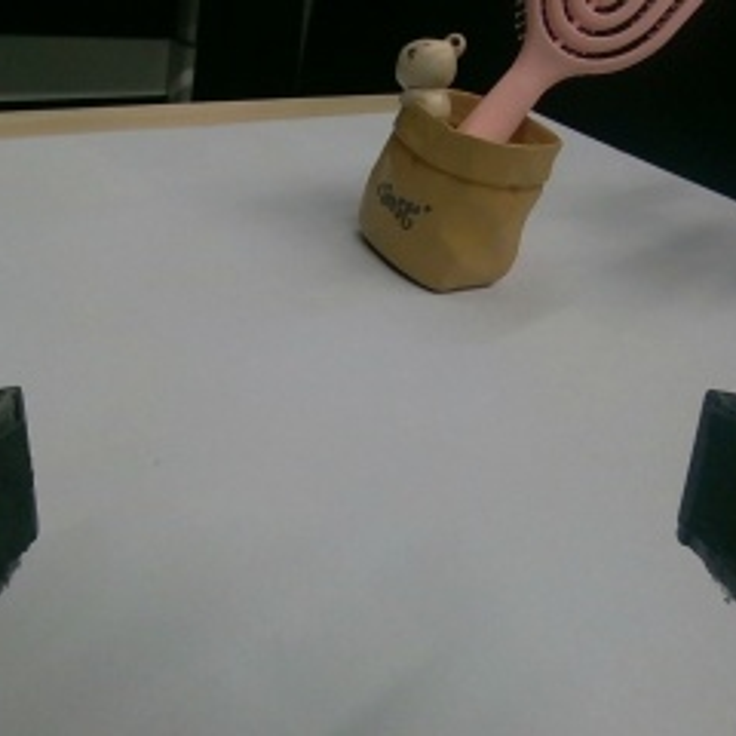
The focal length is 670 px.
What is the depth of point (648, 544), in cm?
22.4
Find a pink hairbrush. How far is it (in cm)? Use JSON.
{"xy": [593, 38], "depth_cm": 29.1}
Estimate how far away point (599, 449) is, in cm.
26.0
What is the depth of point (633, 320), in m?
0.354
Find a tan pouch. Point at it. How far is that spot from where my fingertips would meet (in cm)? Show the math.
Where the fingertips would meet: at (354, 412), depth: about 11.4 cm
Tan pouch: at (452, 188), depth: about 29.8 cm
Forward = object depth - fingertip depth = 29.8 - 11.4 = 18.4 cm
Right of the fingertips: about 6.0 cm
Down from the fingertips: about -8.8 cm
Total distance = sqrt(forward^2 + right^2 + down^2) = sqrt(18.4^2 + 6.0^2 + (-8.8)^2) = 21.3 cm
